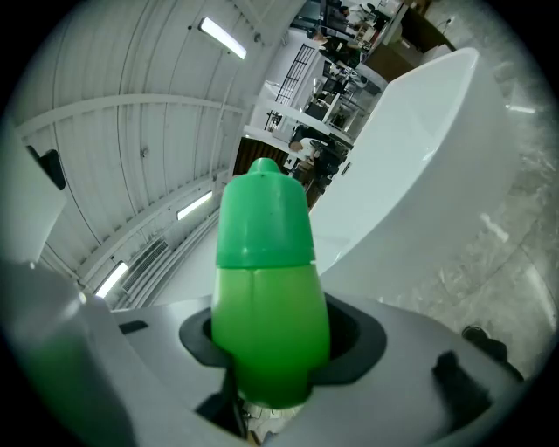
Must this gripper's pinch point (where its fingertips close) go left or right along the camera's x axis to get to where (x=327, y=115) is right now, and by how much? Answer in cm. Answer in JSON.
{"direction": "right", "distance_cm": 102.0}

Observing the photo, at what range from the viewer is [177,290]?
2.368 metres

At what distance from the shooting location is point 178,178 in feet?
7.251

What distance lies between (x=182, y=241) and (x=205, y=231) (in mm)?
721

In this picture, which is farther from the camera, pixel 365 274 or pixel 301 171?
pixel 301 171

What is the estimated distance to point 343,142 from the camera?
2.586 feet

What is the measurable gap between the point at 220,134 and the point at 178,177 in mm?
1529

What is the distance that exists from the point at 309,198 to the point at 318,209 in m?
2.728

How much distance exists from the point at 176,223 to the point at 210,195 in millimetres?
1085

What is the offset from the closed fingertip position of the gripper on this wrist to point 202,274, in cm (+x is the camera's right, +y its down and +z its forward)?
(-198.1, 123.6, 276.8)

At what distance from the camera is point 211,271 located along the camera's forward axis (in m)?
3.041

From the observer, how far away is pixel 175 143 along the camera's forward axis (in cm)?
172.2

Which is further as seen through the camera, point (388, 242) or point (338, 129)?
point (338, 129)

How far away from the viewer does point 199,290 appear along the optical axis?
2591 millimetres

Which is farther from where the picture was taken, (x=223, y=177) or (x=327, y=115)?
(x=223, y=177)

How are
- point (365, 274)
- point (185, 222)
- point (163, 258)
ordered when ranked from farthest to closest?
1. point (185, 222)
2. point (163, 258)
3. point (365, 274)

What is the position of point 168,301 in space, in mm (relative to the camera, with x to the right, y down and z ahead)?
(-2513, 1740, 2109)

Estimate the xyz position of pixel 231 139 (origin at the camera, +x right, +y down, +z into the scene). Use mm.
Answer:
(-1434, -2356, 3213)

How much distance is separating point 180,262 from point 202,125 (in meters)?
3.161

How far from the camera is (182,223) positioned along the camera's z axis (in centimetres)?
290.4

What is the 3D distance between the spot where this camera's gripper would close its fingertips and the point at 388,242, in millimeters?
473

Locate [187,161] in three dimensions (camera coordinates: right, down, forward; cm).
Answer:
(-194.8, -125.7, 223.3)

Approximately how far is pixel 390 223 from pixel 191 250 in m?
3.994

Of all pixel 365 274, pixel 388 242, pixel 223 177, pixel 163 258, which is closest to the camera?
pixel 388 242

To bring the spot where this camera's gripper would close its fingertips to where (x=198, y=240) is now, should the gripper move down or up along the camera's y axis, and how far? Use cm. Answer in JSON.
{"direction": "down", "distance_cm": 45.1}

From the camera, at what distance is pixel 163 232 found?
221.3 cm

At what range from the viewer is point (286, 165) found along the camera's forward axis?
14.003 feet
